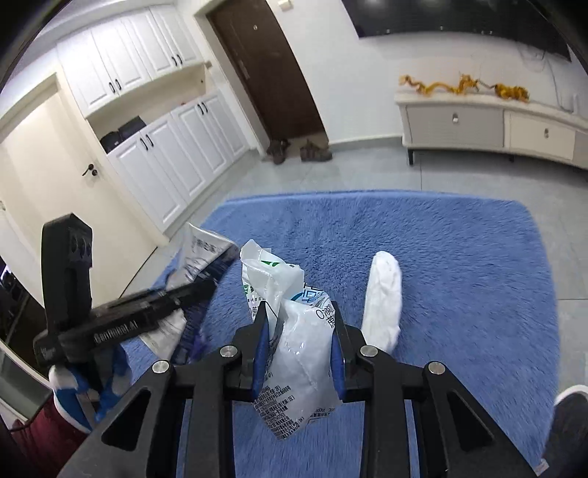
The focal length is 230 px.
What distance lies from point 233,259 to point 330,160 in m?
1.62

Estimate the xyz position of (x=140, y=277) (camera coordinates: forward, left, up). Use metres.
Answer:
(1.591, 1.351, -0.220)

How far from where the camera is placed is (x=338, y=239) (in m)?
0.28

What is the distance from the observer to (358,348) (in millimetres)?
86

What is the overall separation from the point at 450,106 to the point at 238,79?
2.19 metres

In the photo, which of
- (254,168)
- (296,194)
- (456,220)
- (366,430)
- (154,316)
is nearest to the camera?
(366,430)

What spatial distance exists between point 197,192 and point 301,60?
147.7 cm

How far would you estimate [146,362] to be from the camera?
9.74 inches

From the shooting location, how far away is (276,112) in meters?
2.21

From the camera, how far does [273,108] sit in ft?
7.14

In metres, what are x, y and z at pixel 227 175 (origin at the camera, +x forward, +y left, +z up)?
(2.243, 0.760, 0.806)

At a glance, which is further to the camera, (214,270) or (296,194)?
(296,194)

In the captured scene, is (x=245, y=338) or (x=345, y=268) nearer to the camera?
(x=245, y=338)

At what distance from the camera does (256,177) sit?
1.95 meters

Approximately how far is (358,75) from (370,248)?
147.6 centimetres

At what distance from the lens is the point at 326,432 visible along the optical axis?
0.14m

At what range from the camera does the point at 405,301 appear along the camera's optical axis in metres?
0.19
